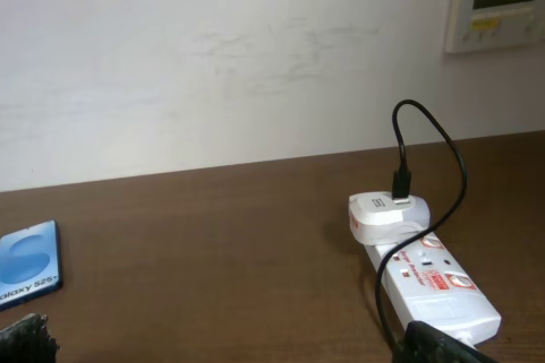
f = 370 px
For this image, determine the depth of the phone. 40.8 centimetres
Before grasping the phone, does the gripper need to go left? yes
